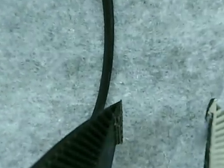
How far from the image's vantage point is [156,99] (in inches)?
5.32

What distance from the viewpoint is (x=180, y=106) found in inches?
5.34

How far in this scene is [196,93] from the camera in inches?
5.18

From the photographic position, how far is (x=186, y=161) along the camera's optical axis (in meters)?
0.151

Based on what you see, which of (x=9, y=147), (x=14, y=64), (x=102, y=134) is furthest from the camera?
(x=9, y=147)

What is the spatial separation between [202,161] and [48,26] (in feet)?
0.364

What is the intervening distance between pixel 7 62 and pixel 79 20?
4.2cm

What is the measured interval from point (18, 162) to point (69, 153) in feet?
0.254

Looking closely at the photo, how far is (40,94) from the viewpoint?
14.0 centimetres

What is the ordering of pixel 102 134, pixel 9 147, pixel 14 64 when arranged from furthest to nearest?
pixel 9 147
pixel 14 64
pixel 102 134

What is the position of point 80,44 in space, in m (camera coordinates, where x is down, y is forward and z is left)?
(-0.019, 0.126, 0.015)

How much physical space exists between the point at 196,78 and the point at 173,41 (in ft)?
0.074

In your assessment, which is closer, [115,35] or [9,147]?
[115,35]

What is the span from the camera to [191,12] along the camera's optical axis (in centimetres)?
11.4

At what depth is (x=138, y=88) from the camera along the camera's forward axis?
0.133m

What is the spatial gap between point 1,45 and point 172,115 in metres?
0.091

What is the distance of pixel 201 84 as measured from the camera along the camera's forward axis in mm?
129

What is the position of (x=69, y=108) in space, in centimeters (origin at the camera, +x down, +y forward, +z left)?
(1.3, 14.2, 2.2)

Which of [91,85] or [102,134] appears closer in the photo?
[102,134]

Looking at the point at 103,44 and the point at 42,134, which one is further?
the point at 42,134

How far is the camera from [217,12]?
0.371 feet

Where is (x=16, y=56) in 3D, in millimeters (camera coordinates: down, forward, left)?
(-13, 132, 46)
